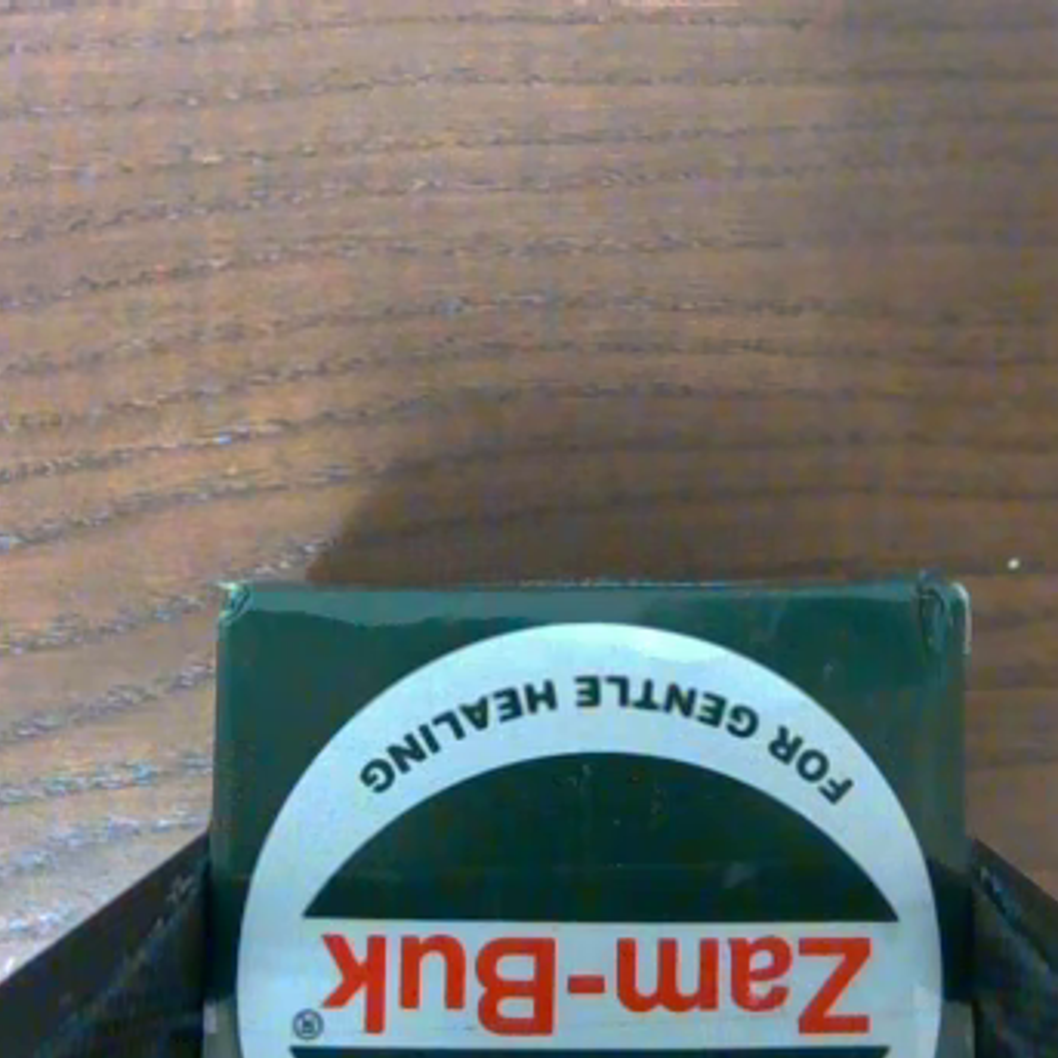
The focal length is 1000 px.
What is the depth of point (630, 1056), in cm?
7.7
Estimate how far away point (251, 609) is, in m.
0.082
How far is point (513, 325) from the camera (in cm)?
11.0
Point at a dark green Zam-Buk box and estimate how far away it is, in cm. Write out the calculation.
Pixel: (590, 849)
Edges: (211, 843), (967, 843)
Span in pixels = 967 - 211 = 756 px
True span: about 6.0 cm
Distance from the camera = focal length * true span / span in pixels = 1000 * 6.0 / 756 = 7.9 cm
